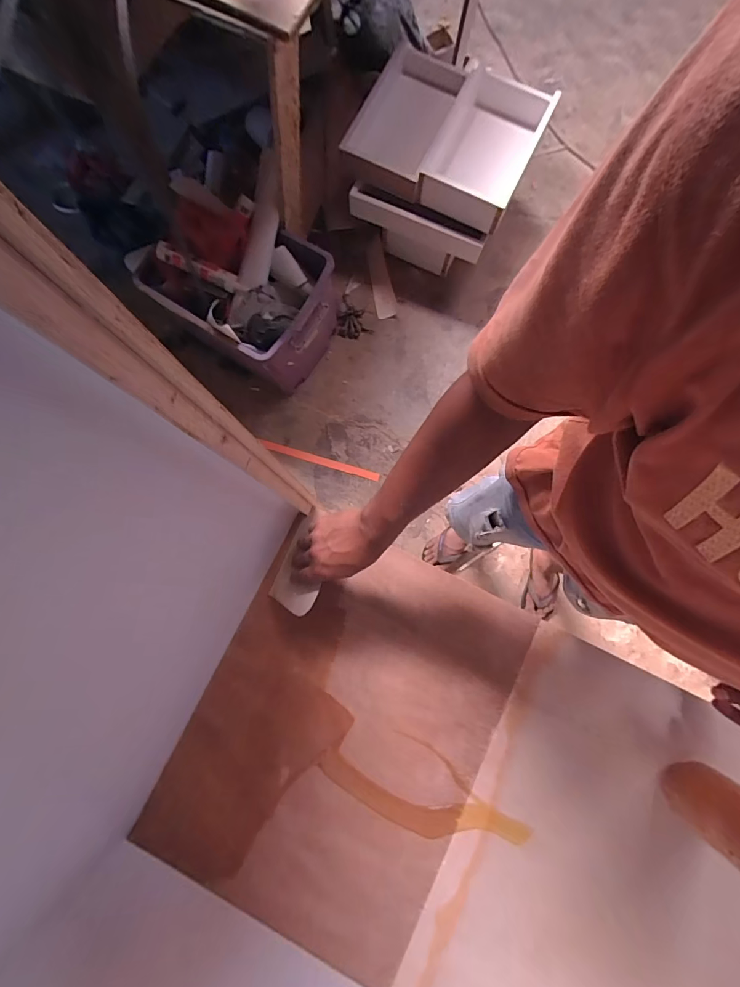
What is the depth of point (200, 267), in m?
1.102
